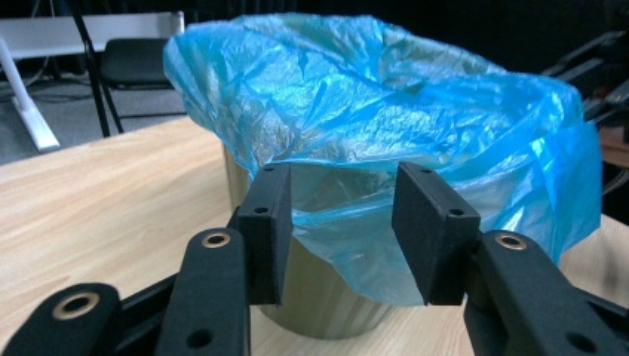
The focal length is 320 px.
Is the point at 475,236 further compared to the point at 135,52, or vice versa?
the point at 135,52

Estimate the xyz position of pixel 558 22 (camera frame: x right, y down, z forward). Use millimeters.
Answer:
(765, -488, 1001)

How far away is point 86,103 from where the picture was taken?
1622mm

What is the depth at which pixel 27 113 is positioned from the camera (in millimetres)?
1416

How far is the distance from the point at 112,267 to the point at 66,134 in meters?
1.466

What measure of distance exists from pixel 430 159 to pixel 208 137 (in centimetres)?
39.9

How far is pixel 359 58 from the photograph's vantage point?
0.256m

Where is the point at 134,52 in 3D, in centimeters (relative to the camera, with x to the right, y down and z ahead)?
(-62.5, -43.6, 110.8)

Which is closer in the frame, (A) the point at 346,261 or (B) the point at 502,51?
(A) the point at 346,261

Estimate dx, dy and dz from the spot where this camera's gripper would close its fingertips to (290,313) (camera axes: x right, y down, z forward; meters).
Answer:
(-0.028, 0.096, 0.133)

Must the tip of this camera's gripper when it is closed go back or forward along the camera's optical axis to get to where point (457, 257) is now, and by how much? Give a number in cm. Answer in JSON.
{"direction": "back", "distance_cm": 3.7}

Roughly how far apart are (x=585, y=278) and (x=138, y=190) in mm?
512

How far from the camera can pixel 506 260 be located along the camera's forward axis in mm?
64

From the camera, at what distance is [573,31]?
0.985 m

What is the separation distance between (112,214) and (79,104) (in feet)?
5.421

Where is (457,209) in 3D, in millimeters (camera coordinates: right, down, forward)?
(34, 7, 76)

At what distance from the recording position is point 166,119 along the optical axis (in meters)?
1.560

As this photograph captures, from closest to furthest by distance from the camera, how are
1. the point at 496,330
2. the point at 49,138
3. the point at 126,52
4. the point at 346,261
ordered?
the point at 496,330, the point at 346,261, the point at 126,52, the point at 49,138

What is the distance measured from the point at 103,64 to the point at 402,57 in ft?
3.519

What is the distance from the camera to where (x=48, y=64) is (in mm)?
1642

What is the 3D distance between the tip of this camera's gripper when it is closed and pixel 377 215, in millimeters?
21

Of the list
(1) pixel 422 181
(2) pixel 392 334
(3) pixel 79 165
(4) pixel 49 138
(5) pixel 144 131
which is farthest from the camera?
(4) pixel 49 138

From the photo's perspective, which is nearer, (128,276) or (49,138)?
(128,276)

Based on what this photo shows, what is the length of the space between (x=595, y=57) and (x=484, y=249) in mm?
286

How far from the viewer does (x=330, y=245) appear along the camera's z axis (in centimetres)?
14.1

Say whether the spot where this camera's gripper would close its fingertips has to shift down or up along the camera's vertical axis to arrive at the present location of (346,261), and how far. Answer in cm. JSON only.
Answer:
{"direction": "down", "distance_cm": 3.2}

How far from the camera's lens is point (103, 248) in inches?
11.76
